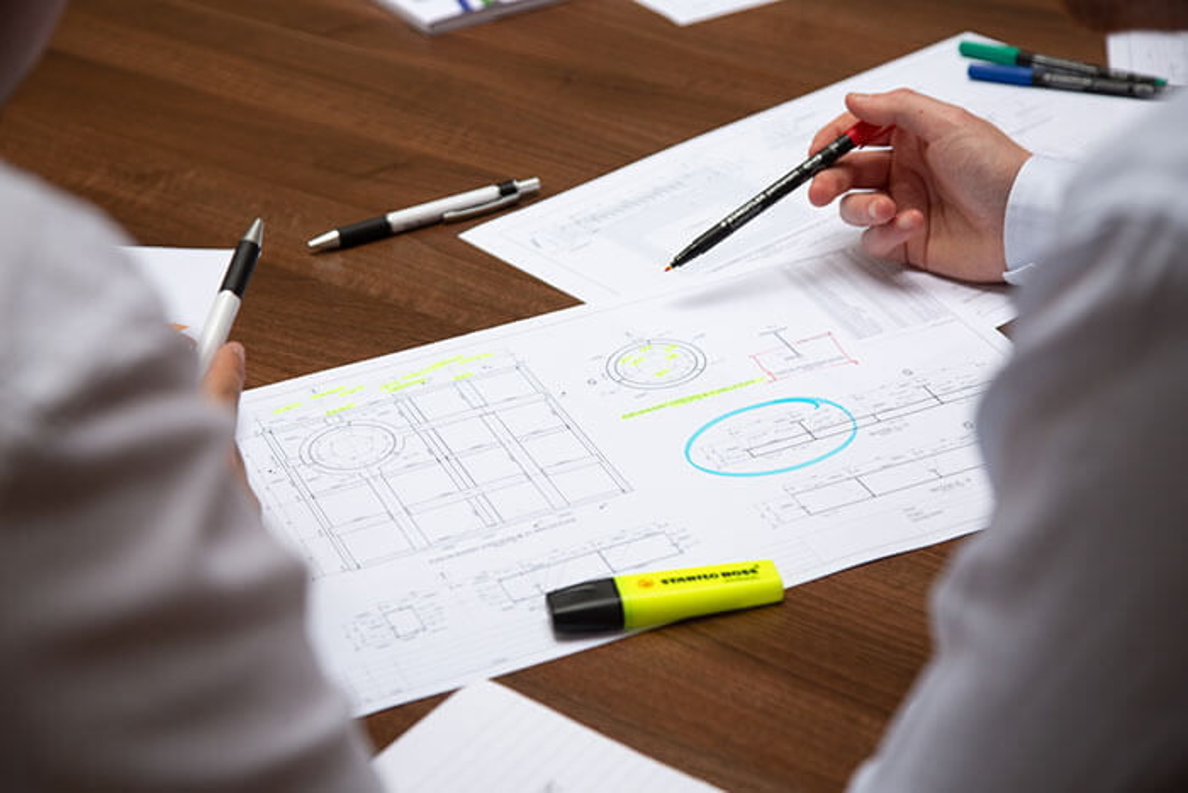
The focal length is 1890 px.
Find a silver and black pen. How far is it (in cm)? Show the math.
Position in the image: (426, 214)
Opposite edges: (308, 245), (538, 184)
Apparent size = sqrt((538 - 308)^2 + (245 - 184)^2) = 238 px
Real size ≈ 13.4 cm
Distance from the camera = focal length * real size / apparent size = 1890 * 13.4 / 238 = 106.4 cm
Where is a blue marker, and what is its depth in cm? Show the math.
Position in the image: (1059, 80)
Opposite edges: (969, 70), (1158, 92)
Apparent size = sqrt((1158 - 969)^2 + (92 - 70)^2) = 190 px
Real size ≈ 12.0 cm
Distance from the camera = focal length * real size / apparent size = 1890 * 12.0 / 190 = 119.4 cm
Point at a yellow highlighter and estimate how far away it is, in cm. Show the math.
Position in the image: (662, 596)
Opposite edges: (549, 612), (781, 581)
Apparent size = sqrt((781 - 549)^2 + (612 - 581)^2) = 234 px
Real size ≈ 10.1 cm
Distance from the camera = focal length * real size / apparent size = 1890 * 10.1 / 234 = 81.6 cm
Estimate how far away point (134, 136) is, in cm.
114.0
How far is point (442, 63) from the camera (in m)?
1.224
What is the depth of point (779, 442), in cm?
89.7
